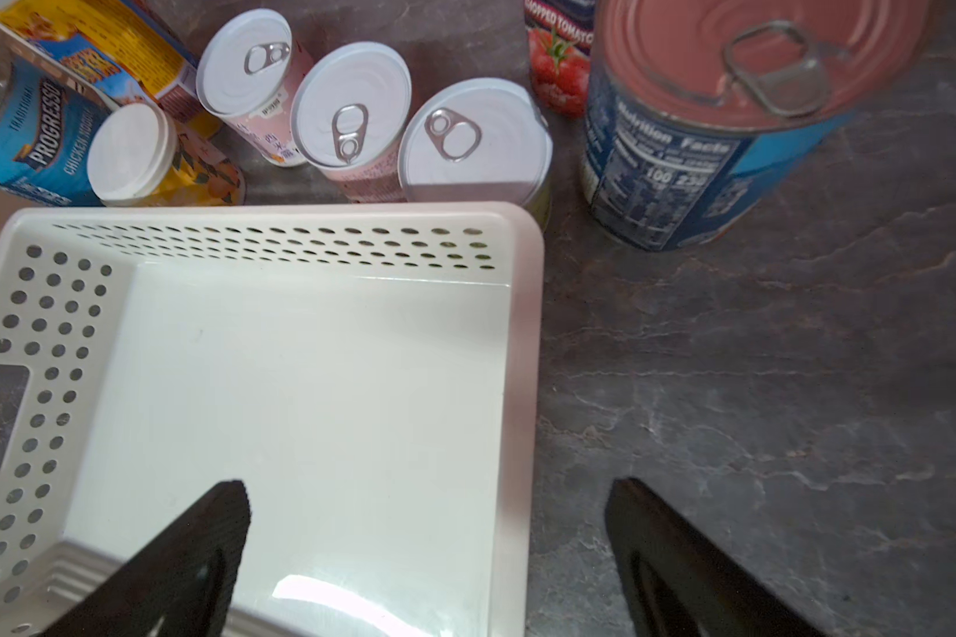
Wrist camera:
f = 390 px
How far must the jaws travel forward to reach the level of the basket at (302, 350), in centimetres? Digits only.
15.1

How far must the jaws travel forward to reach the level of the can at (8, 128), in centimetres? Digits only.
19.2

Vertically, in the tool's frame, how far is it from the tool tip's line to the can at (8, 128), in centimetres? Digits only. Count up as positive.
6.0

Tell me whether the basket at (302, 350) is left or right of the end effector.
left

Lateral offset, tool tip to the can at (8, 128), in centimetres? Digits only. Positive means left.
25.9

